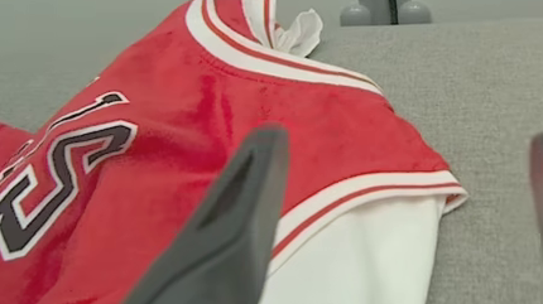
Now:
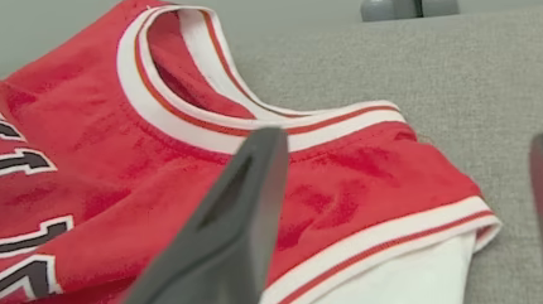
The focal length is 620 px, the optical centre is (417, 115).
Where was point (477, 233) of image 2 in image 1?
[447, 199]
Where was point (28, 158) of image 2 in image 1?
moved
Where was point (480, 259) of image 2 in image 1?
[445, 217]
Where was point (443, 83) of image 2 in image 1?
[415, 79]
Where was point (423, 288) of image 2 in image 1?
[393, 233]
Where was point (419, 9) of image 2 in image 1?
[395, 18]
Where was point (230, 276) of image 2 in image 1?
on the gripper
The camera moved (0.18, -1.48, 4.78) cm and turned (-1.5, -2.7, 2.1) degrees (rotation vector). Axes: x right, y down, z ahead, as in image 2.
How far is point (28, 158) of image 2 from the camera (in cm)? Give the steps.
Same point in image 1: it moved, so can't triangulate
Depth ≈ 22.7 cm
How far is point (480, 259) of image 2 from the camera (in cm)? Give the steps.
Same point in image 1: (445, 217)
Lens distortion: small
Corrected for the turn = (445, 217) rotated by (1.5, 2.7, -2.1) degrees = (478, 199)
Parallax in y = 199 − 259 = -60 px
Pixels from centre = 199 − 115 = 84 px
Depth = (focal length × move down − pixels from centre × move ahead) / parallax = (620 × (-1.48) − 84 × 4.78) / (-60) = (-917.6 − 401.52) / (-60) = -1319.12 / (-60) = 22.0 cm
